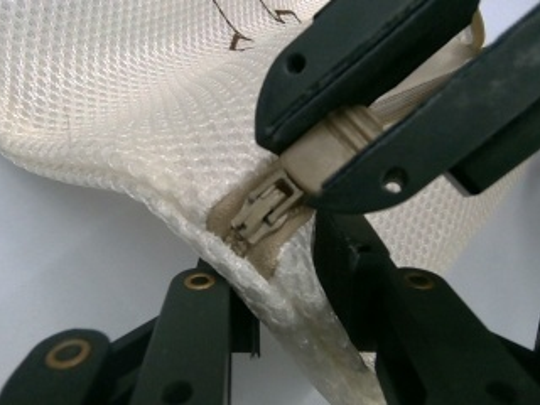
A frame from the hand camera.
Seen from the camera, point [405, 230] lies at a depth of 15.6 cm.
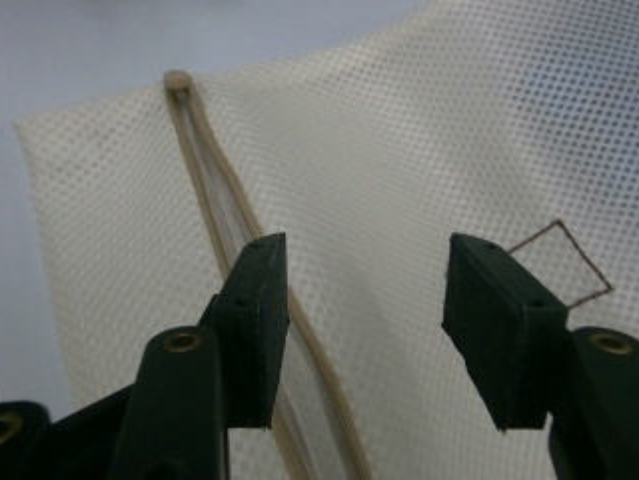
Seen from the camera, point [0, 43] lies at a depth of 20.0 cm.
